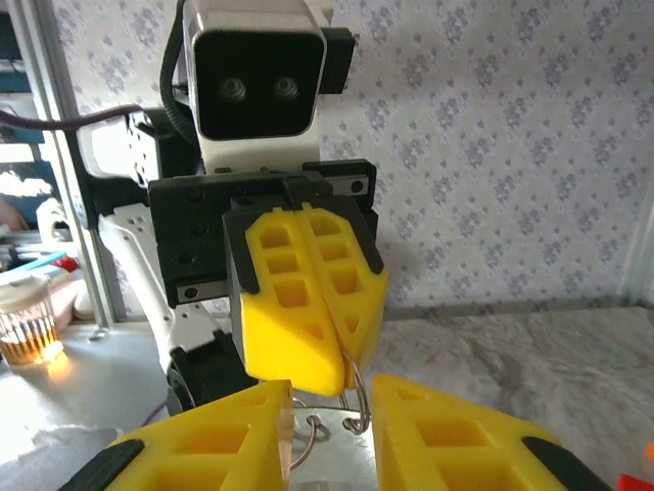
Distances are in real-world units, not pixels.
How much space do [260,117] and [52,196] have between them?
112.9cm

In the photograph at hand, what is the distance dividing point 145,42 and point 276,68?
22.71 inches

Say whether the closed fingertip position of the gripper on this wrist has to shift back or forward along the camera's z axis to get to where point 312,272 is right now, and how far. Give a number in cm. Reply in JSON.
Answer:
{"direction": "forward", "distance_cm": 3.8}

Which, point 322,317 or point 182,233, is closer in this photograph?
point 322,317

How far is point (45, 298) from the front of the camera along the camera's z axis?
61.0 centimetres

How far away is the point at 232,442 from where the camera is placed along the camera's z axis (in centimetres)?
7.3

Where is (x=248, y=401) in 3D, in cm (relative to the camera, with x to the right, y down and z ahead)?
(-1.6, 3.1, 7.9)

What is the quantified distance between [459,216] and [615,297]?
0.398 metres

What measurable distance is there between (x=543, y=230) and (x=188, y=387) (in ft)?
2.198

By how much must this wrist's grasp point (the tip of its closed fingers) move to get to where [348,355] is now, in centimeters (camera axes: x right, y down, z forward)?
(0.5, -0.4, 2.2)

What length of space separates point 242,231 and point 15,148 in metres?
0.820

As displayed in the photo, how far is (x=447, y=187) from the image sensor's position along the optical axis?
701 millimetres

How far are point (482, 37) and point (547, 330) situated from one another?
49.6 centimetres

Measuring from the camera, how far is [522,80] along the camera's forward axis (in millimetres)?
643

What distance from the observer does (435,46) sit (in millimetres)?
616

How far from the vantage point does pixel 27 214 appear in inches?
42.77

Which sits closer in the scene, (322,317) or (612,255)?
(322,317)

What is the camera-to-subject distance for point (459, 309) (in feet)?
2.609

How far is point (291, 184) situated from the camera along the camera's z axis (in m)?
0.159

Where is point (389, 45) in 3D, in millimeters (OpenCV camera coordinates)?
(95, -308, 611)

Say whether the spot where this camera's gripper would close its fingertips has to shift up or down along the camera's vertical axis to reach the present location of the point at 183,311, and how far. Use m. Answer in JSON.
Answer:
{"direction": "down", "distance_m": 0.035}

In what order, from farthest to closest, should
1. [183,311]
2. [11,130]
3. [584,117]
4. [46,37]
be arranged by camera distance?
[11,130] → [584,117] → [46,37] → [183,311]

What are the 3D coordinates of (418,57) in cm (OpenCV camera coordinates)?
(14.1, -29.4, 62.0)

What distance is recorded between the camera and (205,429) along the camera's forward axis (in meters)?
0.071

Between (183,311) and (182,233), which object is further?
(183,311)

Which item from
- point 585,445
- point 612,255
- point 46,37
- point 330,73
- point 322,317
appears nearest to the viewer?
point 322,317

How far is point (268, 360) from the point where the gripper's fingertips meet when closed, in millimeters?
37
